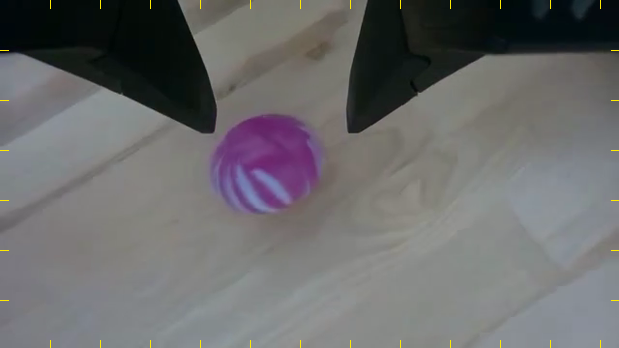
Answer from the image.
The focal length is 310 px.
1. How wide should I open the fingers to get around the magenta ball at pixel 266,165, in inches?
1.9
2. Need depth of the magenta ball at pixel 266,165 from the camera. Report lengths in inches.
5.2
